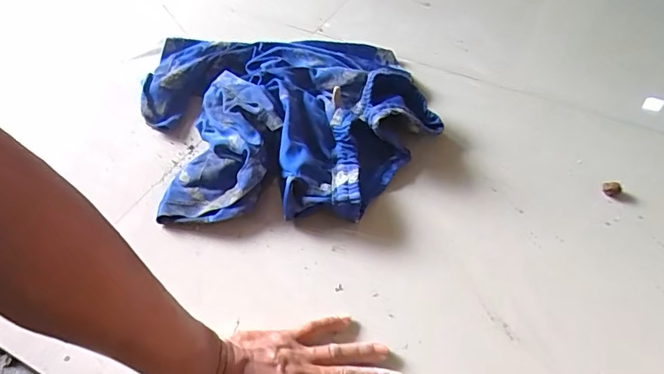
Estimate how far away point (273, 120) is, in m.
0.56
